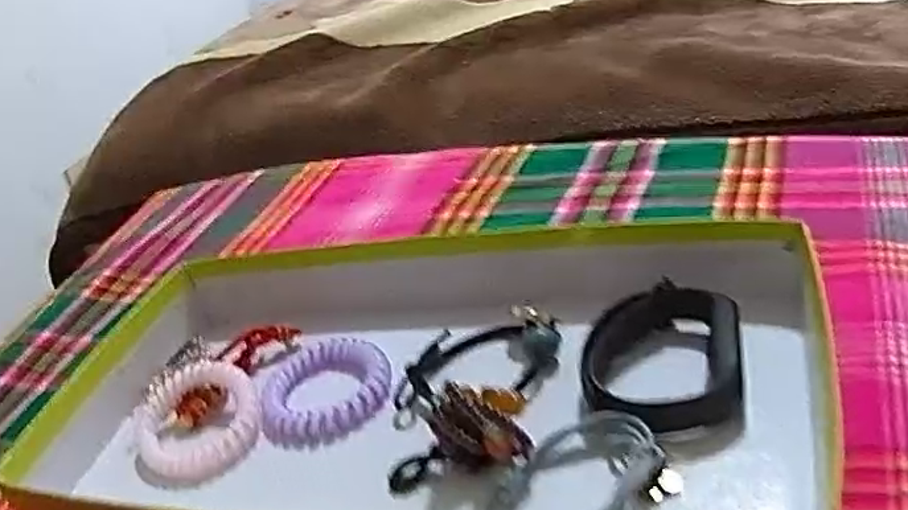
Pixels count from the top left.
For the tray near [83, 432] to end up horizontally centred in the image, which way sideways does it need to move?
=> right
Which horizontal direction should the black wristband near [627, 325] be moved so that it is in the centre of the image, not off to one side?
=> left
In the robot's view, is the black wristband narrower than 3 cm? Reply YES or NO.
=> NO
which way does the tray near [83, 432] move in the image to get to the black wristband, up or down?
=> up
